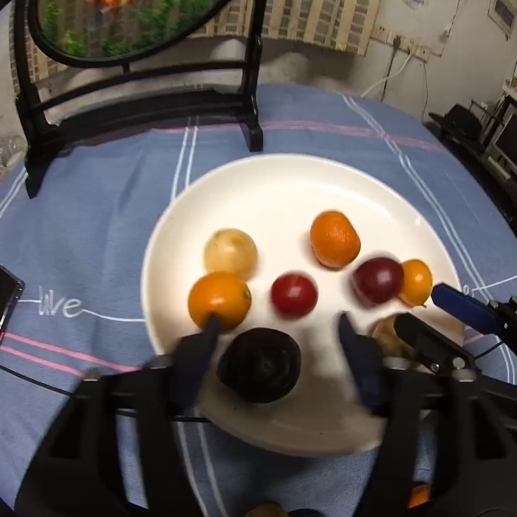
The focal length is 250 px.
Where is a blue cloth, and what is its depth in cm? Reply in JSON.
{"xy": [74, 243], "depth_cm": 17.3}
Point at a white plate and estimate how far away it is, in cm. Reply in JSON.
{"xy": [271, 196], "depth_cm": 22.4}
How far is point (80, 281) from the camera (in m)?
0.155
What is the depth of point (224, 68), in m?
0.251
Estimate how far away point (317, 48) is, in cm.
69.7
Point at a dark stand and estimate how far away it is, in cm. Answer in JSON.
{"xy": [245, 108], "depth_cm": 29.4}
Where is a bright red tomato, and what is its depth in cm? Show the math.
Pixel: (293, 291)
Endpoints: (271, 295), (317, 295)
Span in pixels = 317 − 271 = 46 px
Real span ≈ 2.9 cm
Depth = focal length × real span / span in pixels = 250 × 2.9 / 46 = 15.8 cm
